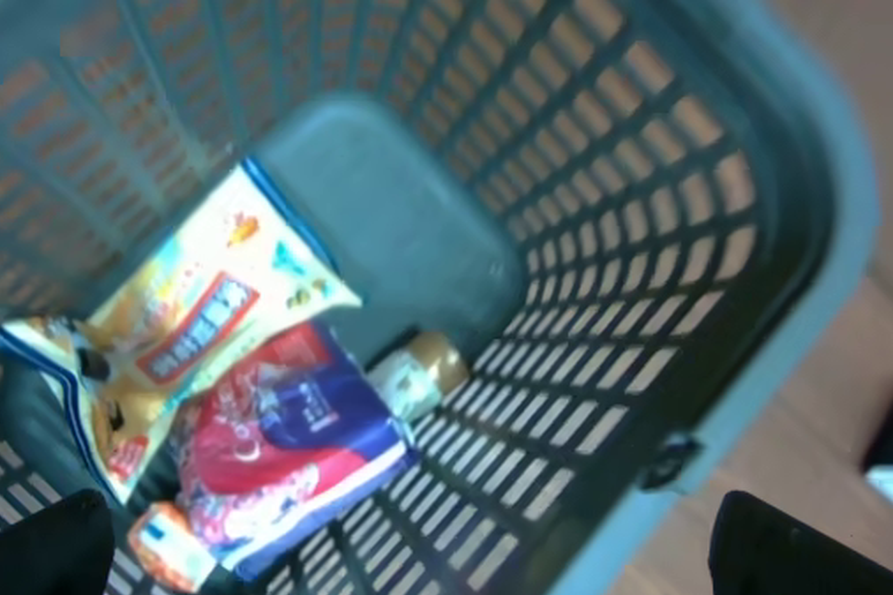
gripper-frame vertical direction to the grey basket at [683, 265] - Down.
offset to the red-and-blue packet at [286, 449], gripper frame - 6.1 centimeters left; 12.6 centimeters down; 17.5 centimeters forward.
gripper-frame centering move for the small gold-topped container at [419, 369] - 1.2 centimeters right; 13.4 centimeters down.
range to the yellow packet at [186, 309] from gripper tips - 31.9 centimeters.
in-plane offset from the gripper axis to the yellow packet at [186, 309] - 14.2 centimeters left; 8.8 centimeters down.
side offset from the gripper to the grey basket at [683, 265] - 14.5 centimeters right.
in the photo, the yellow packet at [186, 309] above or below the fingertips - Above.
